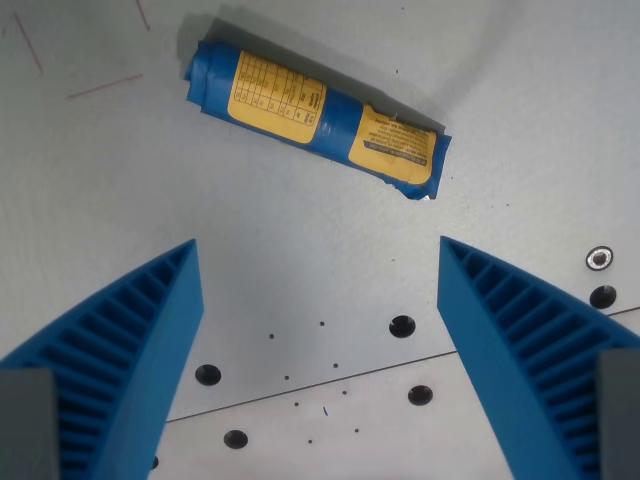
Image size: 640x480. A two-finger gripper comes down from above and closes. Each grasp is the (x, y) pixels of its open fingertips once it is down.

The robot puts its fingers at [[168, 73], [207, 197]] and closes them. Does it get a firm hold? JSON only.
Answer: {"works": false, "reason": "slips"}

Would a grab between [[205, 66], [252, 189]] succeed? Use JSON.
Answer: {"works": false, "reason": "finger_hits_object"}

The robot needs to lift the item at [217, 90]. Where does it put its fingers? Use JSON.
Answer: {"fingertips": [[301, 164], [342, 65]]}

